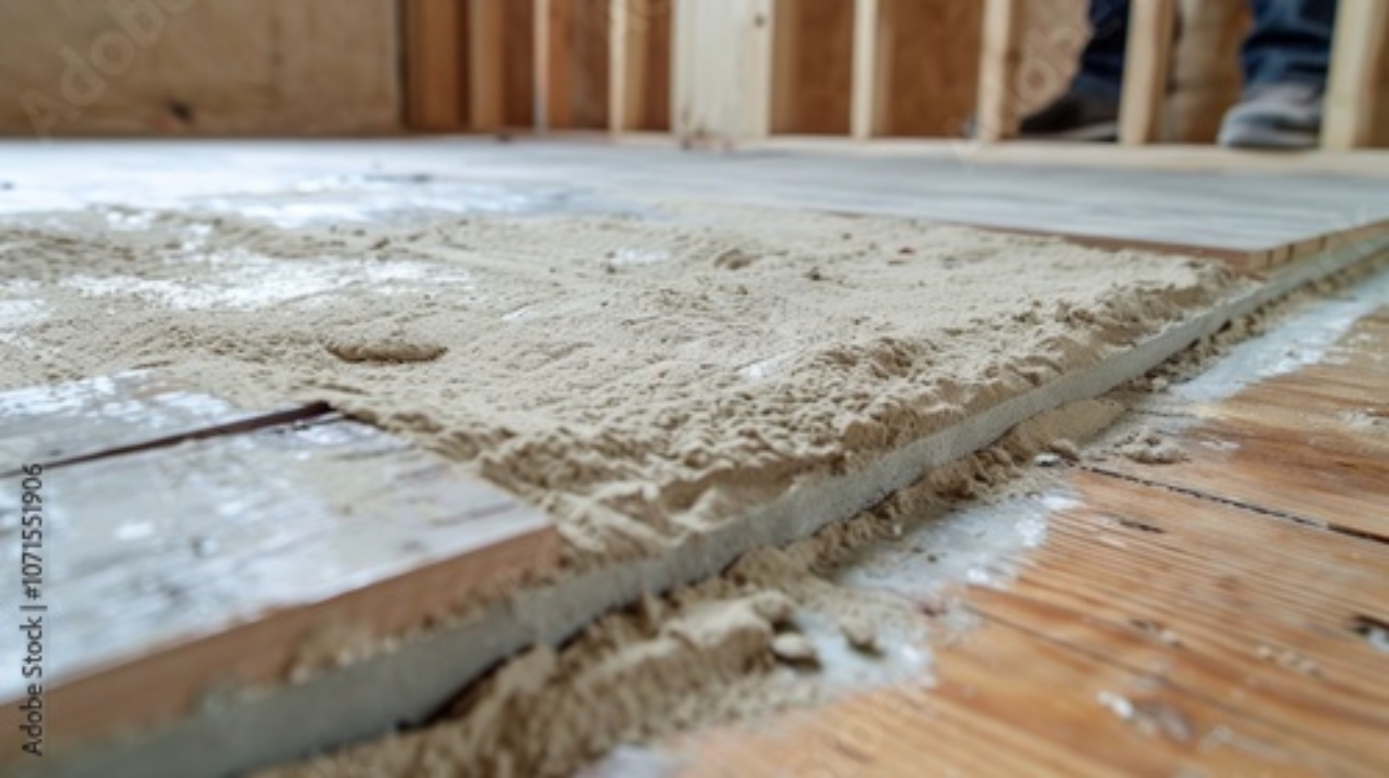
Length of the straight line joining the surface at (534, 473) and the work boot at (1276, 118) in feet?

7 ft

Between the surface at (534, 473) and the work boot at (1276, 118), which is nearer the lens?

The surface at (534, 473)

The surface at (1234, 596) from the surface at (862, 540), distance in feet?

1 ft

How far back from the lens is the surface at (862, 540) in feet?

4 ft

